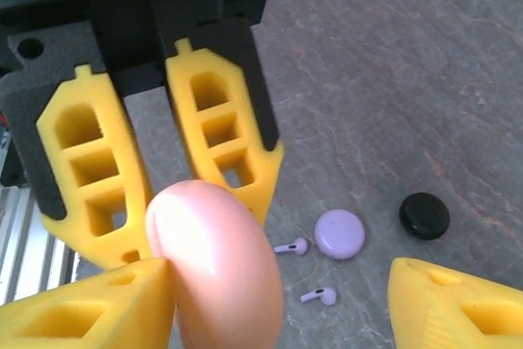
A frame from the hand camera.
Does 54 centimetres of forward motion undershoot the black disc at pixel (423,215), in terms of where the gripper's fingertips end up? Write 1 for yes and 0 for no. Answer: 0
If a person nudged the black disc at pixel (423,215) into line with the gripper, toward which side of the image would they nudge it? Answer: left
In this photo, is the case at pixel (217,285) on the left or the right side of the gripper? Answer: left
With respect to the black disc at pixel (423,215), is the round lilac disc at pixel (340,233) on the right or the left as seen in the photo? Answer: left
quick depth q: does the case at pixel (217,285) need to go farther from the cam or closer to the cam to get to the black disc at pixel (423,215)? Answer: farther
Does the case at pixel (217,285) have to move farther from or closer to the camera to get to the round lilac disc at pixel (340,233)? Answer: farther
